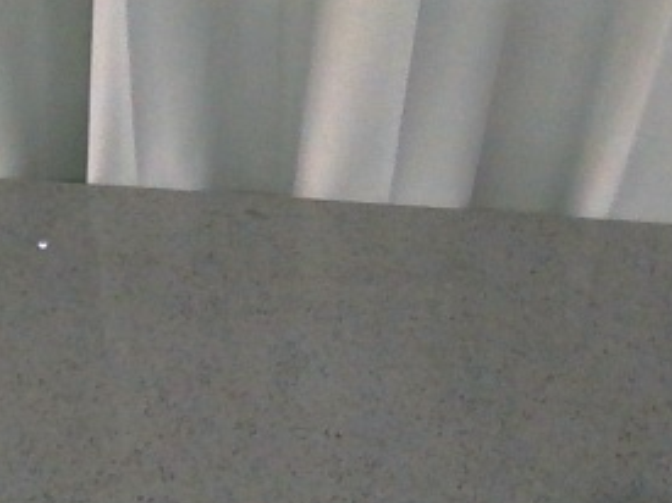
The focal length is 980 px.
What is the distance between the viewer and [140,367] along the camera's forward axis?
51.8 centimetres

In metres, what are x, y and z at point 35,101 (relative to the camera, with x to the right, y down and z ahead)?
(-0.212, -0.106, 0.670)

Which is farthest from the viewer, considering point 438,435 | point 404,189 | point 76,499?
point 404,189

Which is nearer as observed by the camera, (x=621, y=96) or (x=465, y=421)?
(x=465, y=421)

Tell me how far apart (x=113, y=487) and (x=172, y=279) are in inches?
6.75

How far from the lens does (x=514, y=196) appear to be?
27.82 inches

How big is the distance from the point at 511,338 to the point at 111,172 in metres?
0.297

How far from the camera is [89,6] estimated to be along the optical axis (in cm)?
63.4

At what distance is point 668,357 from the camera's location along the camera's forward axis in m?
0.567

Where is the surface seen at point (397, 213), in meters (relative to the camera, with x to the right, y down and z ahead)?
(0.041, -0.026, 0.684)

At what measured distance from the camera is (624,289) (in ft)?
2.051

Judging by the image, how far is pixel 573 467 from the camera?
1.592 feet

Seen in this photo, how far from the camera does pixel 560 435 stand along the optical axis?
50.5cm

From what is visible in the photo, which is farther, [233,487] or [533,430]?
[533,430]

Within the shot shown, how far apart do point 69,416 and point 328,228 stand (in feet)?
0.785

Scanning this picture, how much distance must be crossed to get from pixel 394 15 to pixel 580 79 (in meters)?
0.143

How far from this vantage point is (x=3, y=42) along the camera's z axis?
2.060 ft

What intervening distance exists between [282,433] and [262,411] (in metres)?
0.019

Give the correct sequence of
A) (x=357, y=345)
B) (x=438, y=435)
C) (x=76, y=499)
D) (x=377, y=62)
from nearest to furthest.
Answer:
(x=76, y=499) < (x=438, y=435) < (x=357, y=345) < (x=377, y=62)

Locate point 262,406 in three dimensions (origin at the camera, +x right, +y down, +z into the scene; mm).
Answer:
(-38, 79, 501)

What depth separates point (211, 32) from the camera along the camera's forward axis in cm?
62.1

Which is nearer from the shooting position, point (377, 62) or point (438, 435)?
point (438, 435)

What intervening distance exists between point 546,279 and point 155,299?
0.798ft
